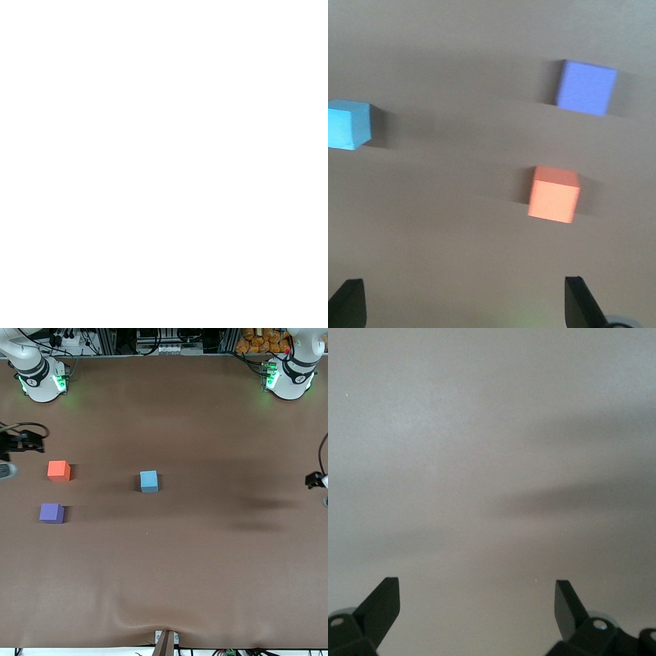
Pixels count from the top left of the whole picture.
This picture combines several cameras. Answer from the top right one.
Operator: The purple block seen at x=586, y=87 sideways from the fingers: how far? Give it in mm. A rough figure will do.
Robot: 139 mm to the right to line up with the purple block seen at x=586, y=87.
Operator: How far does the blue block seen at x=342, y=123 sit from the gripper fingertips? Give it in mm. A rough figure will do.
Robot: I estimate 406 mm.
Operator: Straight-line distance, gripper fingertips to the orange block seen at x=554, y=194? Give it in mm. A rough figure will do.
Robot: Something like 346 mm.
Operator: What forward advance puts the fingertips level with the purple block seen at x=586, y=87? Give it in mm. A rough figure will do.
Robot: The purple block seen at x=586, y=87: 279 mm.
